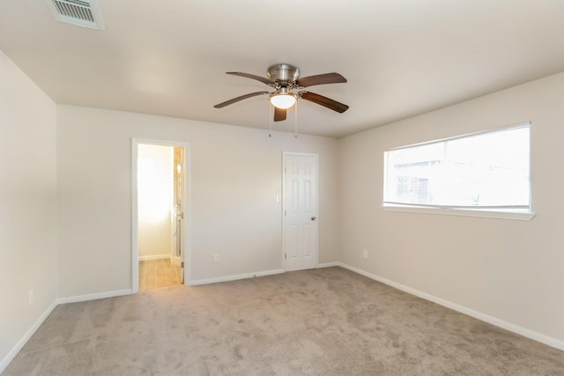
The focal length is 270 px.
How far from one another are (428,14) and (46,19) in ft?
7.56

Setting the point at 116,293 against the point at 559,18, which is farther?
the point at 116,293

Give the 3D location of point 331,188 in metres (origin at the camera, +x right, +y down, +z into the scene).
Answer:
(0.95, 0.00, 5.24)

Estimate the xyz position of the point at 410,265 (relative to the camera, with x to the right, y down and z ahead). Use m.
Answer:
(1.78, 1.08, 3.82)

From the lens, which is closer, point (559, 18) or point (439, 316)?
point (559, 18)

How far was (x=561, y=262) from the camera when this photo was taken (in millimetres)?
2428

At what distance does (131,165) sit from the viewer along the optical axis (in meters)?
3.71

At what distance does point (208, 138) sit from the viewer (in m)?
4.18

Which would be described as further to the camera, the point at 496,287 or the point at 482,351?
the point at 496,287

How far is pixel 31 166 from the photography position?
8.73 ft

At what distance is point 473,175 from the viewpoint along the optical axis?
3.15m

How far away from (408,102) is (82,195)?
4.15 metres

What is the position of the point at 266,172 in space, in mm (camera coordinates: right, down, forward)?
(-259, -266, 4617)

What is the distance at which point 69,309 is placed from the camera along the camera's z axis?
320 cm

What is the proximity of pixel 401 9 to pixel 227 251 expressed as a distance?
146 inches

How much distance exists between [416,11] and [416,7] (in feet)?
0.11

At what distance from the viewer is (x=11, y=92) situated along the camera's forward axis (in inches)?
88.9

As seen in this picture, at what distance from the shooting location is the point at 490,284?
2916mm

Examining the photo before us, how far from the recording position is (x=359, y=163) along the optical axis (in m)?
4.81

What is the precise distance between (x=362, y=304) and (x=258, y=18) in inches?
126

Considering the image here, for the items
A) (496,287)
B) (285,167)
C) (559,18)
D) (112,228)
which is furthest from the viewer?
(285,167)

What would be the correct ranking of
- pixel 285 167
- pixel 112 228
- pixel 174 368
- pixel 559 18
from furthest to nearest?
pixel 285 167
pixel 112 228
pixel 174 368
pixel 559 18

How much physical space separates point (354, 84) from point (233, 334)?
2684 millimetres
